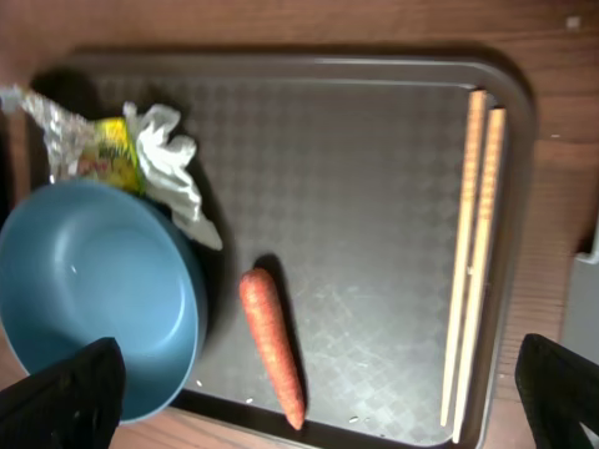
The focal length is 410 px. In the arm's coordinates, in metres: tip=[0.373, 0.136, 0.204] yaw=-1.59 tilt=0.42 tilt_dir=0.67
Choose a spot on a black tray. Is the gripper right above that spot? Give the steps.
Black tray: pixel (327, 132)
Going straight down, the gripper lands at: (391, 241)
Error right in the picture ≈ -0.049 m
Error up in the picture ≈ 0.079 m
Picture right, in the arm's axes = (cos(yaw), sin(yaw)) = (cos(-1.59), sin(-1.59)) = (-0.019, -1.000)
Picture up, in the arm's axes = (-sin(yaw), cos(yaw)) = (1.000, -0.019)
Move = error right × picture right + error up × picture up = -0.049 × (-0.019, -1.000) + 0.079 × (1.000, -0.019) = (0.080, 0.047) m
New position = tip + move = (0.373, 0.136) + (0.080, 0.047) = (0.453, 0.183) m
Length of the move = √(0.080² + 0.047²) = 0.093 m
Lined up (within 0.02 m)? 0.093 ≥ 0.02, so no
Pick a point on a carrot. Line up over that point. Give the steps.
Carrot: pixel (257, 287)
Going straight down, the gripper lands at: (391, 241)
Error right in the picture ≈ -0.095 m
Error up in the picture ≈ -0.036 m
Picture right, in the arm's axes = (cos(yaw), sin(yaw)) = (cos(-1.59), sin(-1.59)) = (-0.019, -1.000)
Picture up, in the arm's axes = (-sin(yaw), cos(yaw)) = (1.000, -0.019)
Move = error right × picture right + error up × picture up = -0.095 × (-0.019, -1.000) + (-0.036) × (1.000, -0.019) = (-0.034, 0.096) m
New position = tip + move = (0.373, 0.136) + (-0.034, 0.096) = (0.339, 0.232) m
Length of the move = √((-0.034)² + 0.096²) = 0.102 m
Lined up already (within 0.02 m)? 0.102 ≥ 0.02, so no
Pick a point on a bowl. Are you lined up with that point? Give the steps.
Bowl: pixel (96, 270)
Going straight down, the gripper lands at: (391, 241)
Error right in the picture ≈ -0.266 m
Error up in the picture ≈ -0.039 m
Picture right, in the arm's axes = (cos(yaw), sin(yaw)) = (cos(-1.59), sin(-1.59)) = (-0.019, -1.000)
Picture up, in the arm's axes = (-sin(yaw), cos(yaw)) = (1.000, -0.019)
Move = error right × picture right + error up × picture up = -0.266 × (-0.019, -1.000) + (-0.039) × (1.000, -0.019) = (-0.034, 0.267) m
New position = tip + move = (0.373, 0.136) + (-0.034, 0.267) = (0.339, 0.403) m
Length of the move = √((-0.034)² + 0.267²) = 0.269 m
Lined up (within 0.02 m)? 0.269 ≥ 0.02, so no
